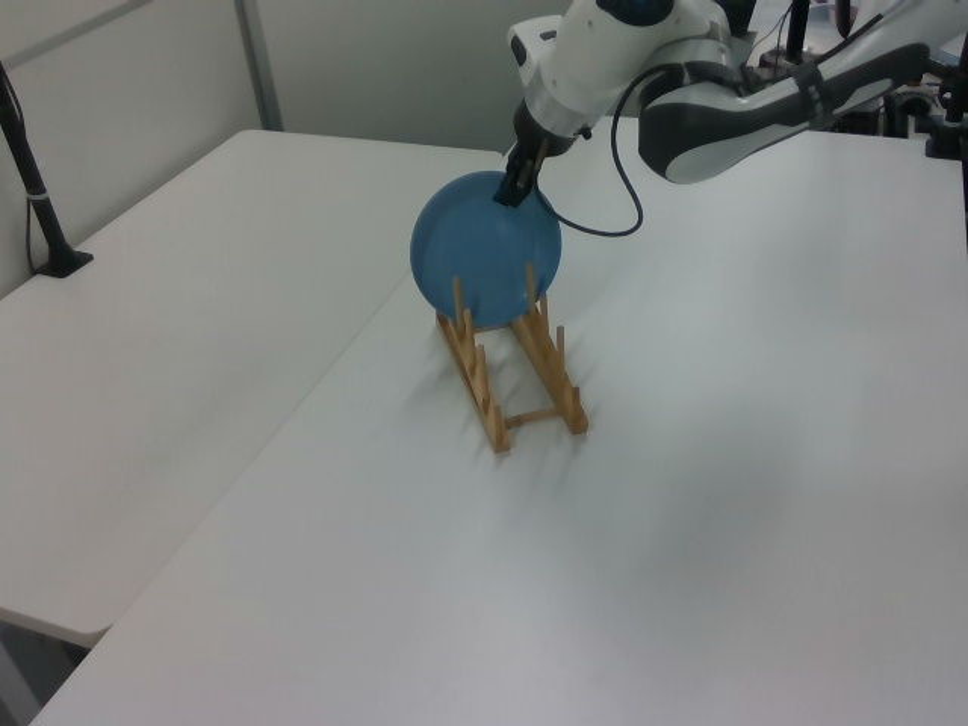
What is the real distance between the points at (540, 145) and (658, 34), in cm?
20.8
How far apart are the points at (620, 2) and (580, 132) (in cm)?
17.0
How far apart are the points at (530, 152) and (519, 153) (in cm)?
3.8
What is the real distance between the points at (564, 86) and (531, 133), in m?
0.10
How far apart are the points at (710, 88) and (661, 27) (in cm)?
7.5
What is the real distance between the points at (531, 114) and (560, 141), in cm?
4.3
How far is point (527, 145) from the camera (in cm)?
101.5
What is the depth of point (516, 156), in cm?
105.7
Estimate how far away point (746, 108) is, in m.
0.84
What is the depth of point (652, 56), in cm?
88.5
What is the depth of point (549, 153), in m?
1.02
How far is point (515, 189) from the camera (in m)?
1.04
